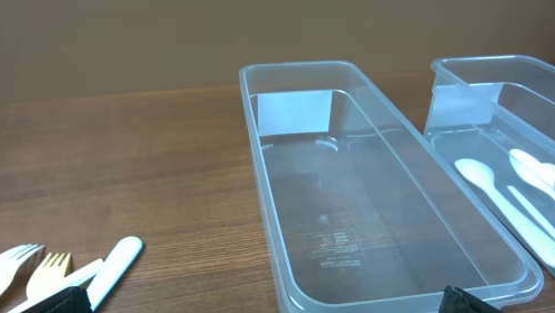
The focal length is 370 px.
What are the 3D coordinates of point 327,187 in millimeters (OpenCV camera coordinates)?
(53, 34, 388)

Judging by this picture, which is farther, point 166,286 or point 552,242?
point 552,242

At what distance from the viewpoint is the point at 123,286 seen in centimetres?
28.0

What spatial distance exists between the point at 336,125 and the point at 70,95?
0.424 m

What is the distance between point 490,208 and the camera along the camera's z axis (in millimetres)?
362

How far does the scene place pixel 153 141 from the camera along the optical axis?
46.3 centimetres

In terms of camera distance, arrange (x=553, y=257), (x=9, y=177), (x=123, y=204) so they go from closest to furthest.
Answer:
(x=553, y=257) < (x=123, y=204) < (x=9, y=177)

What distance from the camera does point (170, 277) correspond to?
0.288 metres

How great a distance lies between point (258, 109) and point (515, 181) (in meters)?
0.270

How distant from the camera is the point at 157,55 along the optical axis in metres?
0.566

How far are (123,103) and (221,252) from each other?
347mm

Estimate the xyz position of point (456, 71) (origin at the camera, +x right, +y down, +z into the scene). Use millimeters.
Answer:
(212, -100, 442)

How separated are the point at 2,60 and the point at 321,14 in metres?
0.481

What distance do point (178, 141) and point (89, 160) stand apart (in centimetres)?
10.8

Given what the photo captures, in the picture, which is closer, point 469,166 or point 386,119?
point 386,119

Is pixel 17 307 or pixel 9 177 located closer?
pixel 17 307

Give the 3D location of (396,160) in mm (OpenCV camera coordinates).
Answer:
(106, 4, 328)

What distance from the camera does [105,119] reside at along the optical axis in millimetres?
512

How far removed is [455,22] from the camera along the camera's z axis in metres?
0.637

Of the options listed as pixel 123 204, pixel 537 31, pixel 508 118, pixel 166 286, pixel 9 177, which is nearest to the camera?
pixel 166 286

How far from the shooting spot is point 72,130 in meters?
0.487

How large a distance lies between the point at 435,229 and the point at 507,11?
21.77 inches

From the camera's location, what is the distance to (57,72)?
0.550m
